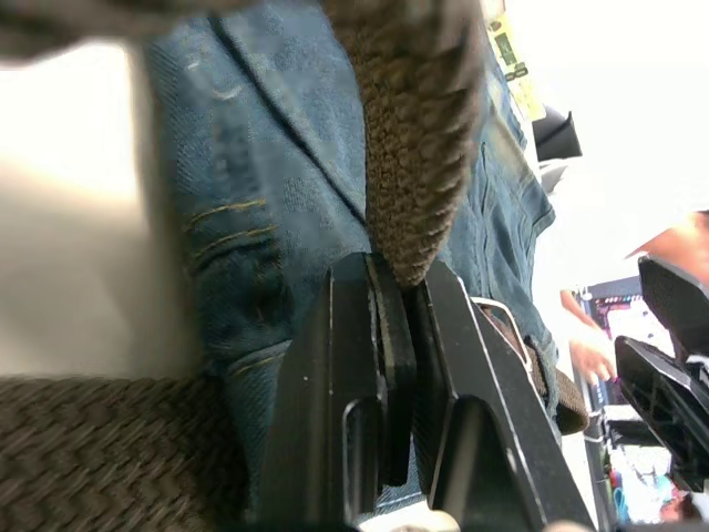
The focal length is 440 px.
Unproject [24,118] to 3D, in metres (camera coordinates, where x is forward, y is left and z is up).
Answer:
(0.089, 0.067, 0.030)

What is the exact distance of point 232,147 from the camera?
123 millimetres

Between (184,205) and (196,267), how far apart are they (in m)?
0.016

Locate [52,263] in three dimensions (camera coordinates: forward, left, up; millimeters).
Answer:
(88, 61, 0)

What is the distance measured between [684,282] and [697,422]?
0.073 metres

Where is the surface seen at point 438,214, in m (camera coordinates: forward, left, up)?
(0.062, -0.012, 0.007)

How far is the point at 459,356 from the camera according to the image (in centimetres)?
6.2

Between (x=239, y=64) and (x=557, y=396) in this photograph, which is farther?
(x=557, y=396)

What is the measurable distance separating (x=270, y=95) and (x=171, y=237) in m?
0.061

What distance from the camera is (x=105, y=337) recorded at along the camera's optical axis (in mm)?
90

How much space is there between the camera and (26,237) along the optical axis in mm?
85

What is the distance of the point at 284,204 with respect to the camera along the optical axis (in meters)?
0.130

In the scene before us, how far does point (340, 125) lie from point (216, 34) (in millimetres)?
62

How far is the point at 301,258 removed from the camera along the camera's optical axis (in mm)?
127

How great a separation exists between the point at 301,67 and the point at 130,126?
78 mm

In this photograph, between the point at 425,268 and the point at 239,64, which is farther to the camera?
the point at 239,64

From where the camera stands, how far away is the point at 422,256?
0.069m

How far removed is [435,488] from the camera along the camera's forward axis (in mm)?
63

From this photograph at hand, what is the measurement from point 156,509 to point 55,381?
3.2 cm

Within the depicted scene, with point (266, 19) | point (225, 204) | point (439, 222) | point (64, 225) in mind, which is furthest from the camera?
point (266, 19)

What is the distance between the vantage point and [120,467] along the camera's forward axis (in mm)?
83

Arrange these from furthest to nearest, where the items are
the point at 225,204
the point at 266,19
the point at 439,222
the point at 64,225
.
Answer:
the point at 266,19 > the point at 225,204 > the point at 64,225 > the point at 439,222
